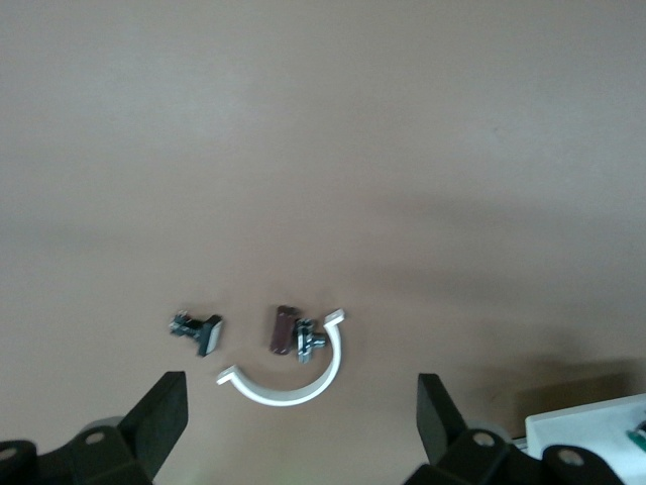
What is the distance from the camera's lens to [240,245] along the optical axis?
51.7 centimetres

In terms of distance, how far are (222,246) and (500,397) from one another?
1.517ft

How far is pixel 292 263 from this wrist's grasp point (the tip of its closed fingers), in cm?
36.4

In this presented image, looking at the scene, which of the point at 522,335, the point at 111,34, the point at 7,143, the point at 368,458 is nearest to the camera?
the point at 111,34

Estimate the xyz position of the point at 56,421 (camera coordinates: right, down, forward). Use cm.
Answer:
(-40.5, 26.2, 58.1)

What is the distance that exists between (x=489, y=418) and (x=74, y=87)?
2.375 feet

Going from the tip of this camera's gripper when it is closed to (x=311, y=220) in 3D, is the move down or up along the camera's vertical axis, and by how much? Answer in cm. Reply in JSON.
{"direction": "up", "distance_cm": 9.6}

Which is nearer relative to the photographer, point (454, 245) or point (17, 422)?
point (454, 245)

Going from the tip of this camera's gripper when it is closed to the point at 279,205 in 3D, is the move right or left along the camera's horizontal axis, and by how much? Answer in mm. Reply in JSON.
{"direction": "left", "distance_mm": 50}

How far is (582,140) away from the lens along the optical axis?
489 mm

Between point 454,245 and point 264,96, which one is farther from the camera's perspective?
point 454,245

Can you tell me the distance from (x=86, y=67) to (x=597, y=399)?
0.83 meters

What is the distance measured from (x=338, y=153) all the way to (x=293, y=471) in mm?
489

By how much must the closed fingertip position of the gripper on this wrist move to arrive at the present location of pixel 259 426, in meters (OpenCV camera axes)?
(-0.090, 0.210, 0.424)

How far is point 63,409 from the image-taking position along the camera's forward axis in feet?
1.89

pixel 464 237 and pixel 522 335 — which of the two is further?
pixel 522 335

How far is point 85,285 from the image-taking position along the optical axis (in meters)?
0.53

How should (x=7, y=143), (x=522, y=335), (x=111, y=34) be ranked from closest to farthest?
(x=111, y=34) < (x=7, y=143) < (x=522, y=335)

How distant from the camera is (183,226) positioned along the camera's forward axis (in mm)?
510

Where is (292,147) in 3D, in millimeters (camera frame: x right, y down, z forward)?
(-42, -124, 487)

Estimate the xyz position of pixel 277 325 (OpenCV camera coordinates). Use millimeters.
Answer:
(-66, 106, 524)

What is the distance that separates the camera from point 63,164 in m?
0.49

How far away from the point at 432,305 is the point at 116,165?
454 mm

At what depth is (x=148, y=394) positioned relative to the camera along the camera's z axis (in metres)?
0.13

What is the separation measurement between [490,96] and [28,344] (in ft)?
2.31

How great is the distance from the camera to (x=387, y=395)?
0.58m

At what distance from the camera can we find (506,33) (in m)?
0.46
